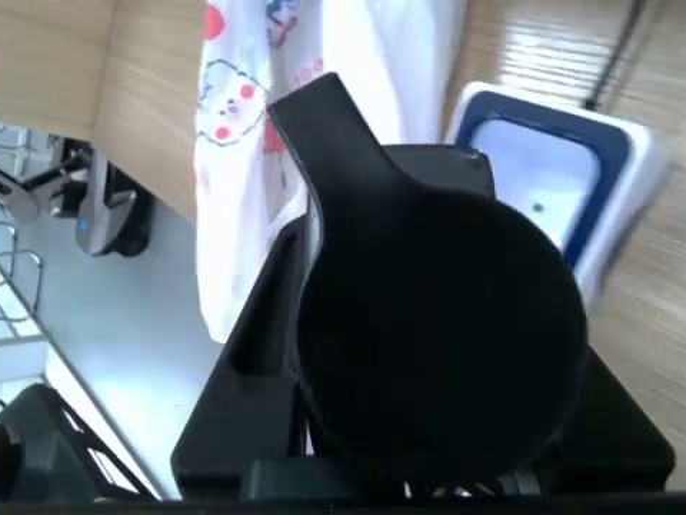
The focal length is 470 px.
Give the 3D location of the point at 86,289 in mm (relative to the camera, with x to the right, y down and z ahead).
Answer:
(-1292, 161, 2363)

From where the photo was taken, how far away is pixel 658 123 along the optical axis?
241 mm

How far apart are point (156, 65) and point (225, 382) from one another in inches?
22.76

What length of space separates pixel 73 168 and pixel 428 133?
1995 mm

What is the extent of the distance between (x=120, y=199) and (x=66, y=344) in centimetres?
115.0

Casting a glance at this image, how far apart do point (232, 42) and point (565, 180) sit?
0.938ft

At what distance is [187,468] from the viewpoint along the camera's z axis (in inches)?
2.72

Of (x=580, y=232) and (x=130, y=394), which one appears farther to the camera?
(x=130, y=394)

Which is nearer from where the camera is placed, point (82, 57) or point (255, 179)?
point (255, 179)

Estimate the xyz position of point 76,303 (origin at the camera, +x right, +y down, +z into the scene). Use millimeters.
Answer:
(-1383, 241, 2433)

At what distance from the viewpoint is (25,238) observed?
296.2cm

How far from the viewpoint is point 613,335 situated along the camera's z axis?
25.2 centimetres

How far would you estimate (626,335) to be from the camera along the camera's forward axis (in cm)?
24.9

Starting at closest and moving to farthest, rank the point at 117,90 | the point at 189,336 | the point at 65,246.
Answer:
1. the point at 117,90
2. the point at 189,336
3. the point at 65,246

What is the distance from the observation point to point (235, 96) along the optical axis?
1.277 ft

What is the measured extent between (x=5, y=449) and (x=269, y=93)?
1.351 feet

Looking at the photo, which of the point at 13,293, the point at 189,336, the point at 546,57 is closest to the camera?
the point at 546,57

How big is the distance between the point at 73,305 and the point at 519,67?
2.678 meters

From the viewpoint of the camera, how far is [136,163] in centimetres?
59.0

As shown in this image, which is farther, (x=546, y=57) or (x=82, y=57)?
(x=82, y=57)

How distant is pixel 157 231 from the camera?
76.07 inches

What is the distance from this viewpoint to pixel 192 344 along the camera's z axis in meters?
1.757

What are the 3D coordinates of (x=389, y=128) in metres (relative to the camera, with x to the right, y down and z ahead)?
(0.027, -0.075, 0.270)
